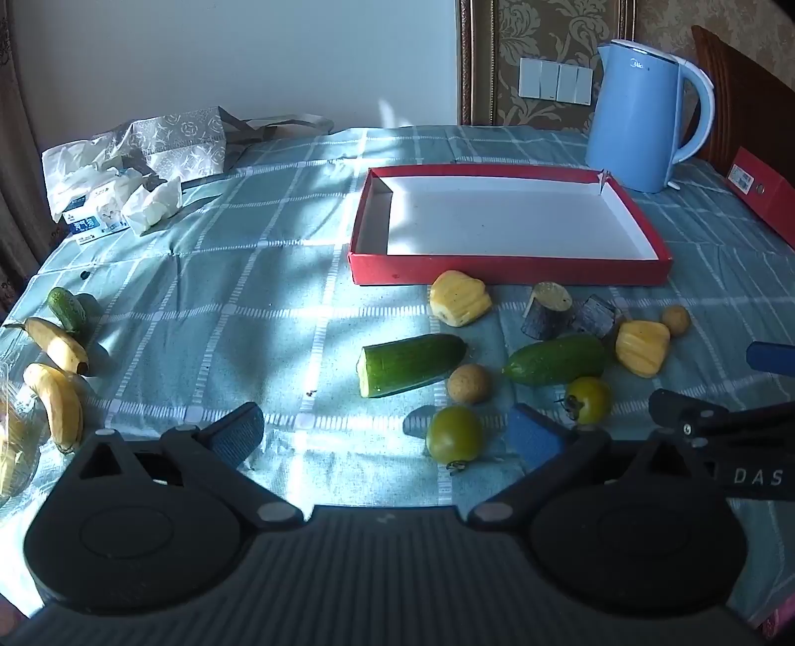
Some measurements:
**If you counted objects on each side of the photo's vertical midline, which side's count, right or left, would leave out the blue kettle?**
left

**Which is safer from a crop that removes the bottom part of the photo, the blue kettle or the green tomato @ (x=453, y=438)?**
the blue kettle

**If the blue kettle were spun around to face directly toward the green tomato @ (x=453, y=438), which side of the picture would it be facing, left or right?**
left

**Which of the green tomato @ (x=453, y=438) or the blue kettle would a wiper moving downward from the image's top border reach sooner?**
the blue kettle

